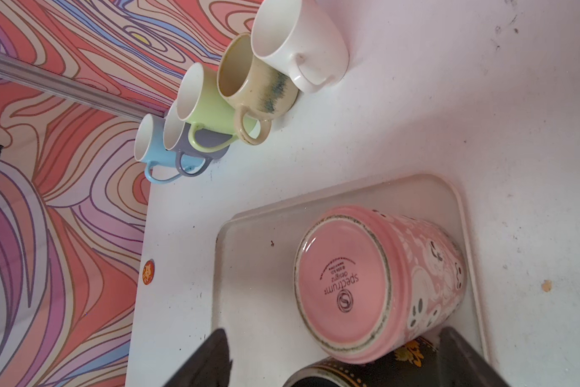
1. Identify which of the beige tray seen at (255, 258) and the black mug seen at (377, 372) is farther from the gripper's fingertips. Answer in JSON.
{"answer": "beige tray"}
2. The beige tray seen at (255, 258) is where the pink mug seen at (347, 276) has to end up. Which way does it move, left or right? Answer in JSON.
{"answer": "left"}
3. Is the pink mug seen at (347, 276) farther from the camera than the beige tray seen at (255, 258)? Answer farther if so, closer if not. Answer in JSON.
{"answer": "closer"}
